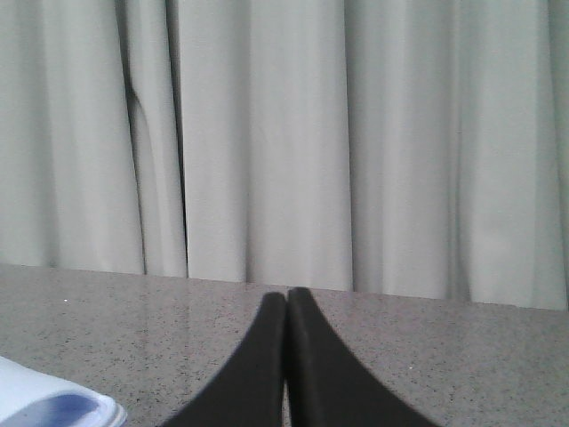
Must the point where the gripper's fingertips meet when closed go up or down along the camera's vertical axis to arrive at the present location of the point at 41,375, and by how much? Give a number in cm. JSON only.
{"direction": "down", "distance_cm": 7.4}

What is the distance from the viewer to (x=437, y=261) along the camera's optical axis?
2.062ft

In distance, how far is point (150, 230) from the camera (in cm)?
71.5

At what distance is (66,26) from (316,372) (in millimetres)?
779

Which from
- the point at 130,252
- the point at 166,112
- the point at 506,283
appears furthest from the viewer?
the point at 130,252

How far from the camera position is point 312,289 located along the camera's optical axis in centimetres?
66.0

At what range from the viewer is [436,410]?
382 mm

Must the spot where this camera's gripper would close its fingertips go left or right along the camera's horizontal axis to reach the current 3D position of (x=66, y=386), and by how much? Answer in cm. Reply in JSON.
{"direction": "left", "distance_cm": 13.1}

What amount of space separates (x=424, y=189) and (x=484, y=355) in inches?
9.18

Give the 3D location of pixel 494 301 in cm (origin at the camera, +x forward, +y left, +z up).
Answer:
(62.2, -29.3, -13.7)

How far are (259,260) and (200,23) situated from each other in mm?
364

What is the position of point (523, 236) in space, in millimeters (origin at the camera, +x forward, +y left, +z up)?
(603, -323, -44)

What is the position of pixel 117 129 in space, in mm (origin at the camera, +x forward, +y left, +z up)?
(689, 268, 118)

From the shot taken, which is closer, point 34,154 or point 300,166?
point 300,166

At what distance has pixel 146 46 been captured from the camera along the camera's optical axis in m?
0.653

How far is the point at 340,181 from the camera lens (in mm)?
634

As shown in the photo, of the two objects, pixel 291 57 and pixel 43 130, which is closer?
pixel 291 57

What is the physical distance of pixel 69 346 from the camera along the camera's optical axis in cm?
48.1

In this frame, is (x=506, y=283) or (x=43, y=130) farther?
(x=43, y=130)

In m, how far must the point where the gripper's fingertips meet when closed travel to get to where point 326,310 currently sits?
0.481

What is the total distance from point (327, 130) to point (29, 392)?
473 mm

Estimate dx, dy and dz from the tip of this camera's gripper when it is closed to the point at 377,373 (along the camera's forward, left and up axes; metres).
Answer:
(0.321, -0.089, -0.137)

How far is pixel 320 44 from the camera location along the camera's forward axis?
23.86 inches

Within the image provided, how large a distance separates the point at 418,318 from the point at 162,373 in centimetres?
32.2

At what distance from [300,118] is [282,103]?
0.128 ft

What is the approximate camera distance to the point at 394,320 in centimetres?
55.8

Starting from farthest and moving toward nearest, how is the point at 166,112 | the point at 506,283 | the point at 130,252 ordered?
the point at 130,252 > the point at 166,112 > the point at 506,283
